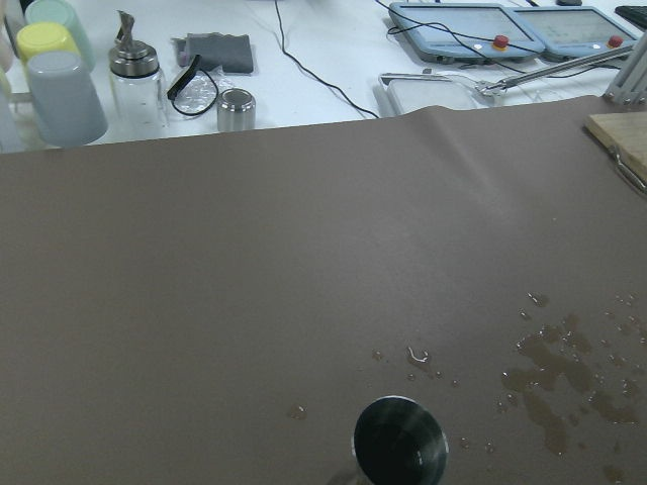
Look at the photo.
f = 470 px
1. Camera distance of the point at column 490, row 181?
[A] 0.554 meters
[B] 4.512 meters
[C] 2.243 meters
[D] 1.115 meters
A
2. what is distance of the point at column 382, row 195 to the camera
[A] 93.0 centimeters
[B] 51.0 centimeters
B
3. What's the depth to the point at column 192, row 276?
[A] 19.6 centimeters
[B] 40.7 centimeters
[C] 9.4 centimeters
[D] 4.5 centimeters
B
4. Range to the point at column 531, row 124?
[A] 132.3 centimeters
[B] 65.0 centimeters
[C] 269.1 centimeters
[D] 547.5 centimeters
B
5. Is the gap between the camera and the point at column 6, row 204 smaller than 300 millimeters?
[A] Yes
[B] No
B
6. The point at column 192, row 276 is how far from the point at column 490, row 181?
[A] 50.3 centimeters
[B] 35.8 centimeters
B
